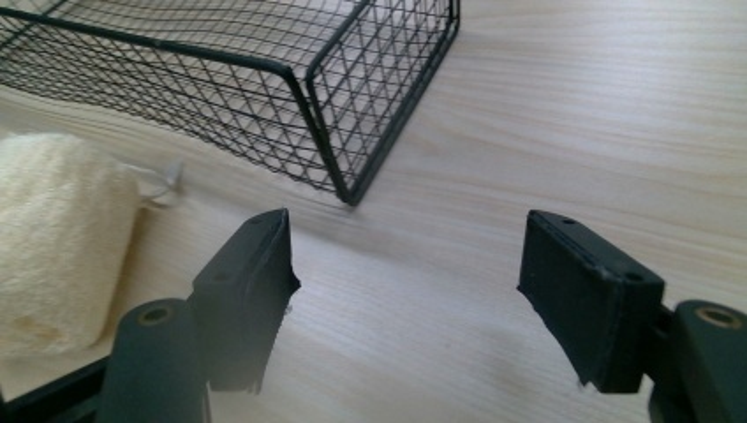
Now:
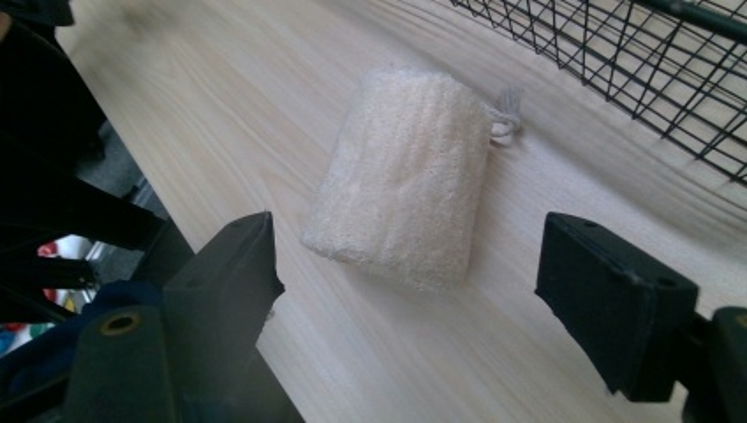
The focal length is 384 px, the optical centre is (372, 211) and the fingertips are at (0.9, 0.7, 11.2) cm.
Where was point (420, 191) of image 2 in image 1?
[15, 218]
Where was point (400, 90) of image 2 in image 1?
[13, 146]
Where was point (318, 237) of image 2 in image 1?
out of view
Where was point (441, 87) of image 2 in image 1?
[57, 141]
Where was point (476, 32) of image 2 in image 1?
[134, 127]
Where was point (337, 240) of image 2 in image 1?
out of view
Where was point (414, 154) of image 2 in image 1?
[15, 190]
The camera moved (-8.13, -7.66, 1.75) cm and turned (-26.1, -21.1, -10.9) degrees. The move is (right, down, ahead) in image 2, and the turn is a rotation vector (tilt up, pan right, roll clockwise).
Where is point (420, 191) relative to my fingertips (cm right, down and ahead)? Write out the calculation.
In image 1: (15, 218)
Lens distortion: small
Corrected for the turn = (15, 218) rotated by (26.1, 21.1, 10.9) degrees = (213, 0)
Shift in x = 213 - 420 = -207 px
Pixels from centre = 213 - 372 = -159 px
Depth = (focal length * move right - pixels from centre * move ahead) / shift = (384 * (-8.13) - (-159) * 1.75) / (-207) = (-3121.92 - (-278.25)) / (-207) = -2843.67 / (-207) = 13.7 cm
Right of the camera = (x - centre x) * depth / focal length = (420 - 372) * 13.7 / 384 = 1.7 cm
Down from the camera = (y - centre y) * depth / focal length = (191 - 211) * 13.7 / 384 = -0.7 cm
From the fingertips = (right, down, depth) - fingertips = (1.7, -0.7, 13.7) - (0.9, 0.7, 11.2) = (0.8, -1.4, 2.5) cm
Between the fingers? no
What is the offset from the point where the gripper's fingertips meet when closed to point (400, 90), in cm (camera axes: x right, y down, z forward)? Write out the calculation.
In image 1: (13, 146)
Lens distortion: small
Corrected for the turn = (13, 146) rotated by (26.1, 21.1, 10.9) degrees = (205, -79)
Shift in x = 205 - 400 = -195 px
Pixels from centre = 205 - 372 = -167 px
Depth = (focal length * move right - pixels from centre * move ahead) / shift = (384 * (-8.13) - (-167) * 1.75) / (-195) = (-3121.92 - (-292.25)) / (-195) = -2829.67 / (-195) = 14.5 cm
Right of the camera = (x - centre x) * depth / focal length = (400 - 372) * 14.5 / 384 = 1.1 cm
Down from the camera = (y - centre y) * depth / focal length = (90 - 211) * 14.5 / 384 = -4.6 cm
From the fingertips = (right, down, depth) - fingertips = (1.1, -4.6, 14.5) - (0.9, 0.7, 11.2) = (0.2, -5.3, 3.3) cm
Between the fingers? no
